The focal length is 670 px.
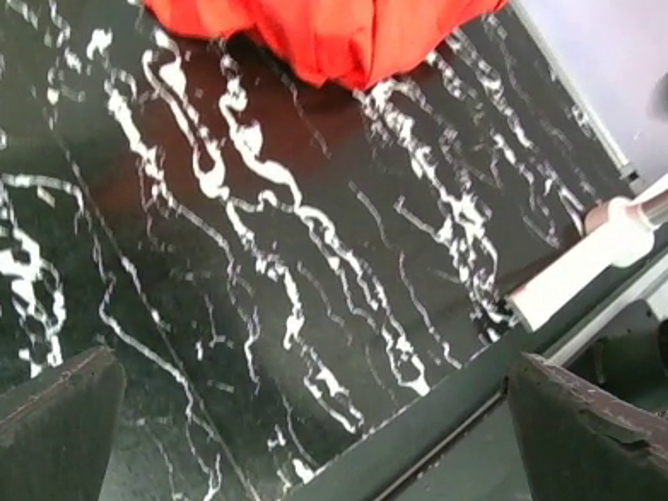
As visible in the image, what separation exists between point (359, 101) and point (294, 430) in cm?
26.3

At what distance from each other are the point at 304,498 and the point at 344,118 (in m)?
0.273

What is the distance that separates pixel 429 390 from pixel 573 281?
16.9cm

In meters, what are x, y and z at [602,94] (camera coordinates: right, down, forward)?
(0.306, -0.177, 0.771)

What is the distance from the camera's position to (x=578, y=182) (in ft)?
2.066

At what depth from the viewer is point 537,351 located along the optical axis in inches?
19.85

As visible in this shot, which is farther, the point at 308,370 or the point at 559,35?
the point at 559,35

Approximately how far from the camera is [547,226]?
57.6 cm

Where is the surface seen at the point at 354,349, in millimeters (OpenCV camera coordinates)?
(13, 62, 413)

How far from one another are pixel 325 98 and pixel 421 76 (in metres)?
0.115

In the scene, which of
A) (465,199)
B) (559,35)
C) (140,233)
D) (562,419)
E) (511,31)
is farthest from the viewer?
(559,35)

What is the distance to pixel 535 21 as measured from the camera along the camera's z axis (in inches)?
31.34

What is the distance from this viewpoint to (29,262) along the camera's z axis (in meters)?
0.331

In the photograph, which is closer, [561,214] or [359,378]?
[359,378]

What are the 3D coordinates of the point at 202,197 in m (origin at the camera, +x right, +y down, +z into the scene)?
(-0.079, -0.031, 0.402)

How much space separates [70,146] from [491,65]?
0.411 m

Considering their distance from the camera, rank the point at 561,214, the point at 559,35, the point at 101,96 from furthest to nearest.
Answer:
the point at 559,35 > the point at 561,214 > the point at 101,96

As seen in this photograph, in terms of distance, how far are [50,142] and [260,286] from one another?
14.1 centimetres

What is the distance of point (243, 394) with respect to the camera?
36.0 centimetres

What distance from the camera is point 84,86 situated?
0.392 metres

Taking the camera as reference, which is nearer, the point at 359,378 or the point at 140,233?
the point at 140,233

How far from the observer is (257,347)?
0.378 metres

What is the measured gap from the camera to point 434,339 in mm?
452
